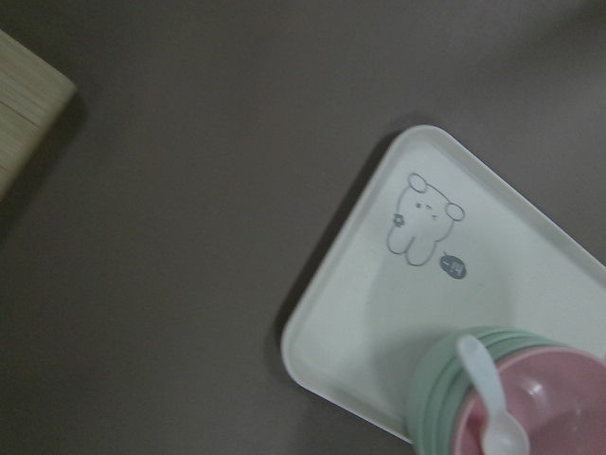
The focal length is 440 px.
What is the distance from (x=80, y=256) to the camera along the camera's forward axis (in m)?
0.281

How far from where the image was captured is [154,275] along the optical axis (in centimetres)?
29.5

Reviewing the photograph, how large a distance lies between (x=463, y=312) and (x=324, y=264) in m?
0.127

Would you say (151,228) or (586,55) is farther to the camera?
(586,55)

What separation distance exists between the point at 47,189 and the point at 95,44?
9.5 centimetres

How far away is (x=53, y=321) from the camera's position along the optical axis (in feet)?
0.917

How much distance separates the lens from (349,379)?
13.27 inches

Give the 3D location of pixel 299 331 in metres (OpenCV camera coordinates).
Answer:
(-0.002, 0.075, 0.324)

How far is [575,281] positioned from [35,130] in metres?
0.434

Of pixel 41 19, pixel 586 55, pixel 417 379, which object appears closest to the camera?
pixel 41 19

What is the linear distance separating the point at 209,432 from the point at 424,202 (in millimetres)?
233

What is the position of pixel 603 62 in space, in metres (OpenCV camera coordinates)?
(0.265, -0.147, 0.384)

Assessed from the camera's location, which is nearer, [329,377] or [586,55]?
[329,377]

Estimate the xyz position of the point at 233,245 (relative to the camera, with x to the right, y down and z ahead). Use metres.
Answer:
(-0.049, 0.011, 0.308)

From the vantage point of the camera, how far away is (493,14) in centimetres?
35.2

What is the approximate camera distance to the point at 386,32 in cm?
32.8

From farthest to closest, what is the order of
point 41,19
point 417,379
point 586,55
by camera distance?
point 586,55 → point 417,379 → point 41,19

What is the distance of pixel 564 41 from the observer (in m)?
0.372

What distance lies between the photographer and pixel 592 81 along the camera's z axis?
1.255ft

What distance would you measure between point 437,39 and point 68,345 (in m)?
0.343

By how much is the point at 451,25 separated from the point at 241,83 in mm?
173

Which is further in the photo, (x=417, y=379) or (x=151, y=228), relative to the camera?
(x=417, y=379)

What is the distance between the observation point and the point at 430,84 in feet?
1.118
